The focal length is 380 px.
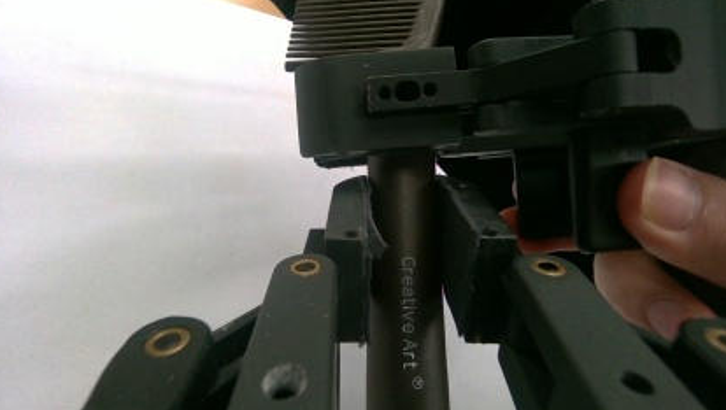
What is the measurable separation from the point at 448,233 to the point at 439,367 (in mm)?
30

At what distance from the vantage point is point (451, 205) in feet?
0.277

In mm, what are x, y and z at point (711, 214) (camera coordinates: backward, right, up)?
(-79, 72, -2)

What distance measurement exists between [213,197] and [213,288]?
0.165 feet

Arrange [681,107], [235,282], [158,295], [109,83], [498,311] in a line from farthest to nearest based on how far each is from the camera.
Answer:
1. [109,83]
2. [235,282]
3. [158,295]
4. [498,311]
5. [681,107]

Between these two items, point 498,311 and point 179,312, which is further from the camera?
point 179,312

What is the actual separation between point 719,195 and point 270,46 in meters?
0.333

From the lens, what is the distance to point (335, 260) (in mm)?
73

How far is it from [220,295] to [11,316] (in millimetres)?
62

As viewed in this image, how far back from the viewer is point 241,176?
205mm

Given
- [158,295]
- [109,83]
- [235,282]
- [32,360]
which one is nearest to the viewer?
[32,360]

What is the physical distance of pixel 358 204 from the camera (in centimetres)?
8.5

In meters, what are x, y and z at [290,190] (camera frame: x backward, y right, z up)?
(-0.221, -0.042, 0.009)

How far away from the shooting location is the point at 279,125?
26.0cm

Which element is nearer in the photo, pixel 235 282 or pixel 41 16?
pixel 235 282

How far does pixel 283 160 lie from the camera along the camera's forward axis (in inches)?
9.27

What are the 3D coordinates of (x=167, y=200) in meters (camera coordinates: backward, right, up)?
(-0.167, -0.086, 0.002)

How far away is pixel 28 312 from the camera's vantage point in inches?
4.41

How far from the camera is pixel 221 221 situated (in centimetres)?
17.6

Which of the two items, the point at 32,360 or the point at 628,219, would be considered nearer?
the point at 628,219

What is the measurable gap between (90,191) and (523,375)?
162 millimetres

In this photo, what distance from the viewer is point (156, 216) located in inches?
6.23
